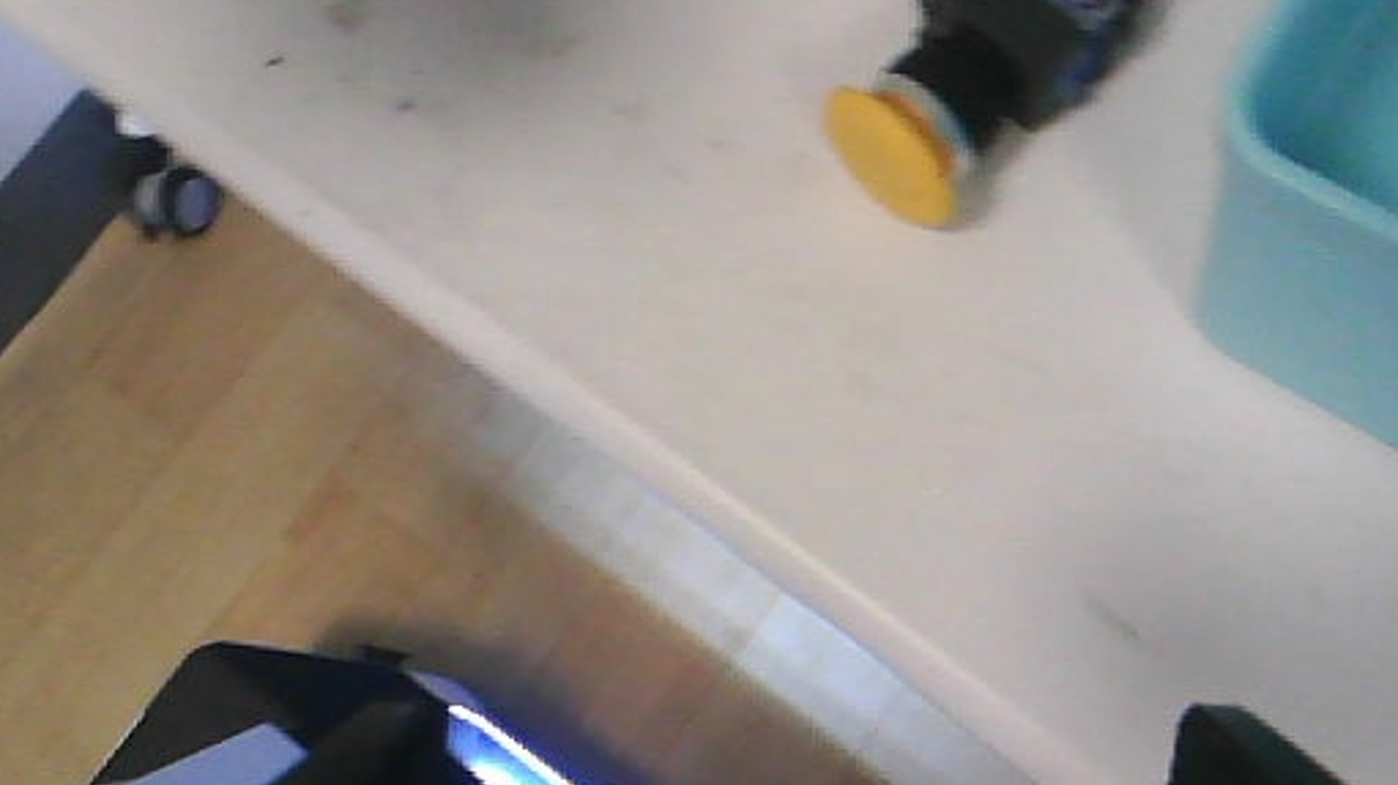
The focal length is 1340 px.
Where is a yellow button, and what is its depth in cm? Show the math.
Location: (887, 146)
Endpoints: (833, 93), (953, 213)
Apparent size = √((953 − 833)² + (213 − 93)²) = 170 px
Physical size ≈ 3.8 cm
Depth = focal length × physical size / apparent size = 1340 × 3.8 / 170 = 30.0 cm
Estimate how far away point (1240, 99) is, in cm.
21.9
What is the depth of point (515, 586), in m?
1.070
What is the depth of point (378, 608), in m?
1.074
